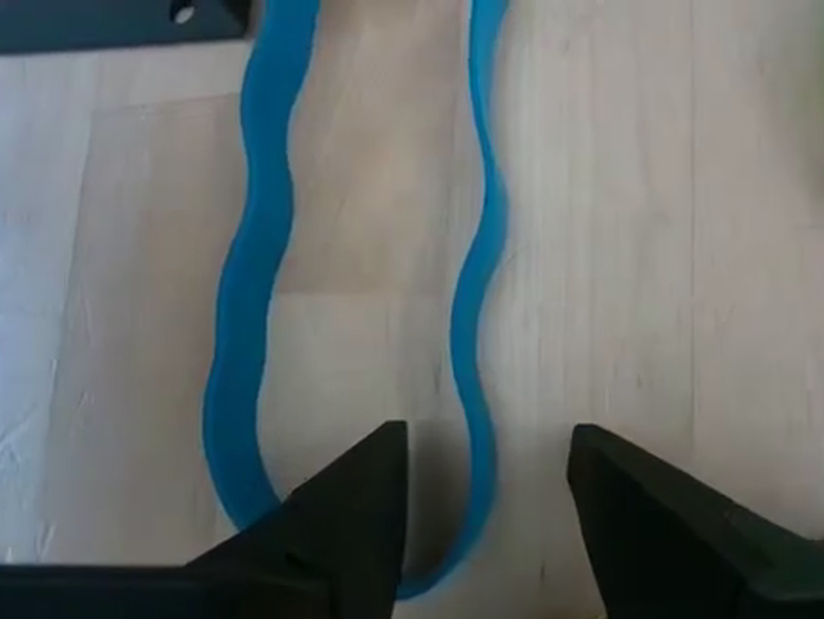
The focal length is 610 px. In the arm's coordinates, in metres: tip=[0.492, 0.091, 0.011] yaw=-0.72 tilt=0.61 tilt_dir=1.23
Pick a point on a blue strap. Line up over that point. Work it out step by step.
Blue strap: at (279, 64)
Going straight down, the gripper lands at: (488, 449)
Error right in the image ≈ -0.036 m
Error up in the image ≈ 0.071 m
Image right, in the arm's axes = (cos(yaw), sin(yaw)) = (cos(-0.72), sin(-0.72)) = (0.752, -0.659)
Image up, in the arm's axes = (-sin(yaw), cos(yaw)) = (0.659, 0.752)
Move = error right × image right + error up × image up = -0.036 × (0.752, -0.659) + 0.071 × (0.659, 0.752) = (0.020, 0.077) m
Target = tip + move = (0.492, 0.091) + (0.020, 0.077) = (0.512, 0.168) m
Distance to move = √(0.020² + 0.077²) = 0.080 m
Already lined up (within 0.02 m)? 0.080 ≥ 0.02, so no
